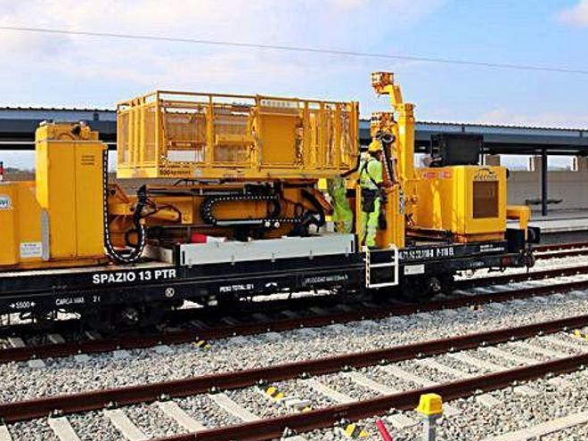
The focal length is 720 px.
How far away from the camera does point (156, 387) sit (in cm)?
744

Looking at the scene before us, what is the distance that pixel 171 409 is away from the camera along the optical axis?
282 inches

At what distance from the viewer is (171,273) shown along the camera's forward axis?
31.8 feet

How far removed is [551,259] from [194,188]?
493 inches

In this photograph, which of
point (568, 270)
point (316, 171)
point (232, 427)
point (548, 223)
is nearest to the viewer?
point (232, 427)

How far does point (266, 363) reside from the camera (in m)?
8.83

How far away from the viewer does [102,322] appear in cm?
976

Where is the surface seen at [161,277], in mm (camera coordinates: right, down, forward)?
(-1774, 764, 9615)

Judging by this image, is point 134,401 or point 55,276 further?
point 55,276

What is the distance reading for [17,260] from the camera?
914 cm

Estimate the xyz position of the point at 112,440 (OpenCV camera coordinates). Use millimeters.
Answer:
(-1611, 1956, 6358)

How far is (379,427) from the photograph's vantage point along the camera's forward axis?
472cm

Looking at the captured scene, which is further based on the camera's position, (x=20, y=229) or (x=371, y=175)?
(x=371, y=175)

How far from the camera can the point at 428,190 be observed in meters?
13.4

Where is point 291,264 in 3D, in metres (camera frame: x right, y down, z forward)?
(-0.03, 0.65, 10.75)

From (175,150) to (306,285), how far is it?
9.20ft

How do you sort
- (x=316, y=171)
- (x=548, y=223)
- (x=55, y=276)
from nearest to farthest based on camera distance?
(x=55, y=276)
(x=316, y=171)
(x=548, y=223)

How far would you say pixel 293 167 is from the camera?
11.0m

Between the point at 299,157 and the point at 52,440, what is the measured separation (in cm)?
600

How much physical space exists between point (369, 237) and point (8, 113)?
1447 centimetres

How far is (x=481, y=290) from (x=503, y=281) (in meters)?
1.12

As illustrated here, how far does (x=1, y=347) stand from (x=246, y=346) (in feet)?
10.7

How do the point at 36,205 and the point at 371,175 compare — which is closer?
the point at 36,205
